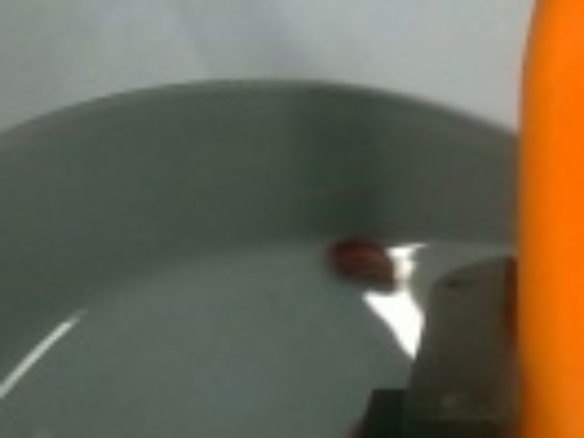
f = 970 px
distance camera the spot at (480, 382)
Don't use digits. Eight centimetres
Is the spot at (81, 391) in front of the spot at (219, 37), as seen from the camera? Yes
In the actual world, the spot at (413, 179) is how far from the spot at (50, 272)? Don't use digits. Eight centimetres
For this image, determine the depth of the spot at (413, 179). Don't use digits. Twenty-one centimetres
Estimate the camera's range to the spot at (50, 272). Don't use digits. Twenty-one centimetres
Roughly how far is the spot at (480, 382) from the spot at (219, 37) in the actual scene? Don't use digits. Twenty centimetres
